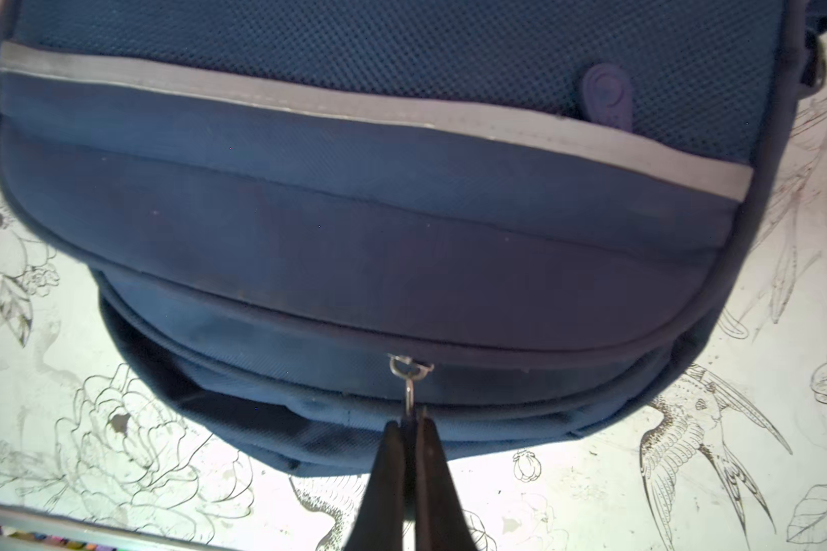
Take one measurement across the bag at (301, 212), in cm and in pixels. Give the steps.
Physical span: about 20.5 cm
Endpoints: (15, 212), (762, 212)
Span in the image = 762 - 15 = 747 px
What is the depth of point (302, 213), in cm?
8.9
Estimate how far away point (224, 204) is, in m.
0.091
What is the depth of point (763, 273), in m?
0.224
